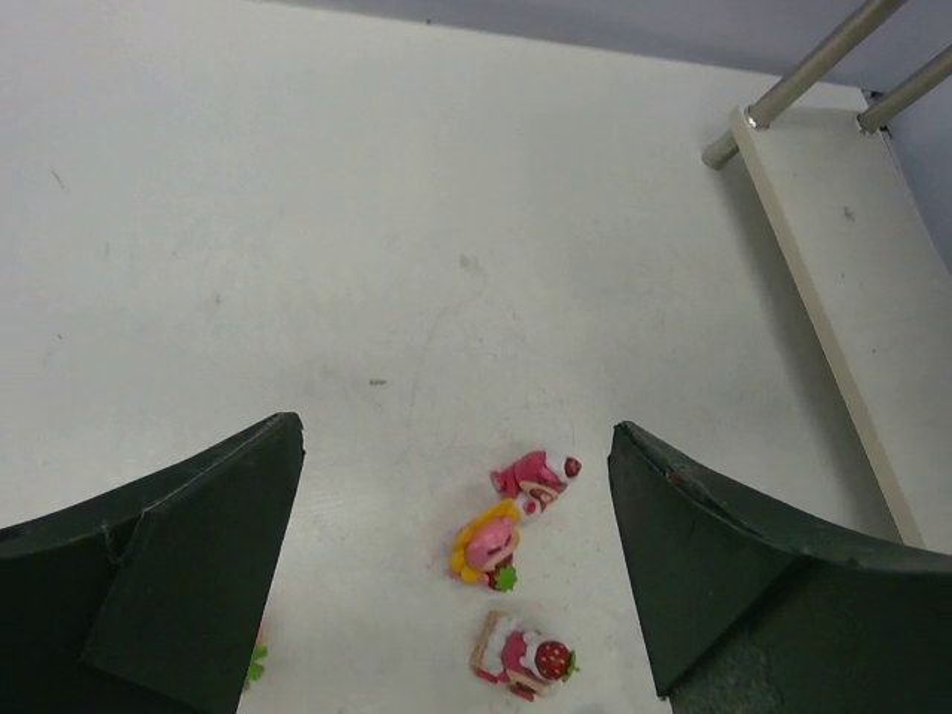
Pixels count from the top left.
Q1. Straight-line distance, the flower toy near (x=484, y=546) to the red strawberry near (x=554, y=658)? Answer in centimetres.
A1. 7.3 cm

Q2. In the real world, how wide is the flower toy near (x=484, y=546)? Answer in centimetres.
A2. 4.0 cm

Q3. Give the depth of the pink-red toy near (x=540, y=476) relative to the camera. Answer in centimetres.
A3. 38.2 cm

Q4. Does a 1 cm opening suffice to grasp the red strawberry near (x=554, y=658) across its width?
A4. No

